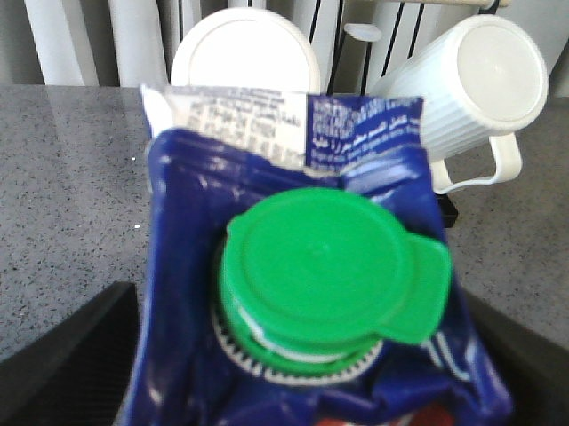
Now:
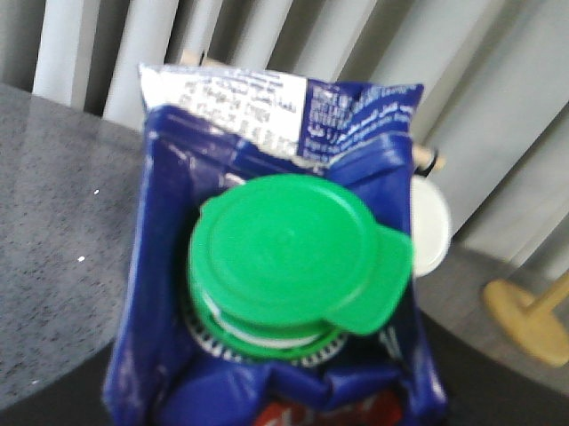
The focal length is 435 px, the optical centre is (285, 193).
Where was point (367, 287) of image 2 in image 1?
moved
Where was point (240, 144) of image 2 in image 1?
moved
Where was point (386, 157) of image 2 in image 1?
moved
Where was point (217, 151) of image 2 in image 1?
moved
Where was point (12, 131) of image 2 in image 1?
[34, 125]
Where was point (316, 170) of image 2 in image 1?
moved
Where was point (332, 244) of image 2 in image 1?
moved
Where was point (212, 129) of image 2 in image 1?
moved
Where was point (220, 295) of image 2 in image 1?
moved
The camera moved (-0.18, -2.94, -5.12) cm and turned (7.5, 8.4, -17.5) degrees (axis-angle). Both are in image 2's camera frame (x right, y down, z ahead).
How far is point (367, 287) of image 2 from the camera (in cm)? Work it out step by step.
In image 1: it moved, so can't triangulate
Depth by eye ~ 6.9 cm
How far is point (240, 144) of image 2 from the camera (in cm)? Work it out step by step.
In image 1: it moved, so can't triangulate
Depth by eye ~ 8.7 cm
